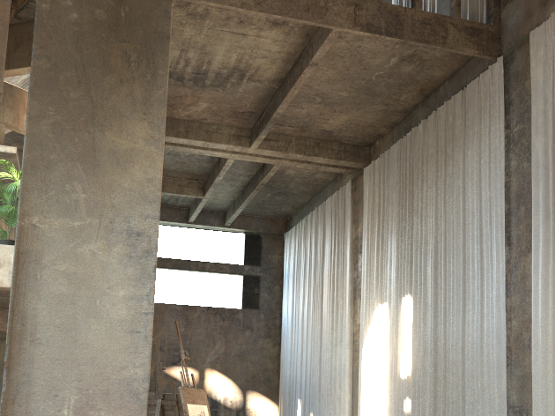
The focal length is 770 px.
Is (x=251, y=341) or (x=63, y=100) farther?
(x=251, y=341)

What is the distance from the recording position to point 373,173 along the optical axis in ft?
72.6

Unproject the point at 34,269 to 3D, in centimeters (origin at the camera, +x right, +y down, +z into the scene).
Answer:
(-189, 49, 615)

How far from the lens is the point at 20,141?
2261 cm

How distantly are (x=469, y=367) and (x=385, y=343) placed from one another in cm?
457

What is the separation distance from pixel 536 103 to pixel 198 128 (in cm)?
1028

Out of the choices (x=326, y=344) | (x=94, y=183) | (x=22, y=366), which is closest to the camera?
(x=22, y=366)

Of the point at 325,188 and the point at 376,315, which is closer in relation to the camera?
the point at 376,315

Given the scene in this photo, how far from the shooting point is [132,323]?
6.23m

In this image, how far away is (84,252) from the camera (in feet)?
20.6

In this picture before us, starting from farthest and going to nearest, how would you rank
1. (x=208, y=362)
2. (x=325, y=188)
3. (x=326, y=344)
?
(x=208, y=362)
(x=325, y=188)
(x=326, y=344)

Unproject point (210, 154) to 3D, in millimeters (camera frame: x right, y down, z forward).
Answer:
(-1935, -1505, 22900)

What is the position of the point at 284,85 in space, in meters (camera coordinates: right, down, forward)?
(0.19, -2.86, 18.92)

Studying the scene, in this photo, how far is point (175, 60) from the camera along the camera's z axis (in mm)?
18451

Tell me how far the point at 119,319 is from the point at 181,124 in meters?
16.0

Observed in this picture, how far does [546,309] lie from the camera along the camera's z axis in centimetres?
1317

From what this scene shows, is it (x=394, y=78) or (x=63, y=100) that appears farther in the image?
(x=394, y=78)

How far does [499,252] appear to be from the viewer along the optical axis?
14973 millimetres

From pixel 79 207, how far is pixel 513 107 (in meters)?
11.3

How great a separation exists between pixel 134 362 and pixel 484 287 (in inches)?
420

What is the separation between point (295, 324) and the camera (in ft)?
92.9

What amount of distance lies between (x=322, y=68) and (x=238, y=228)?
13575 mm

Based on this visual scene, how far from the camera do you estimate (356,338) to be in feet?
73.7
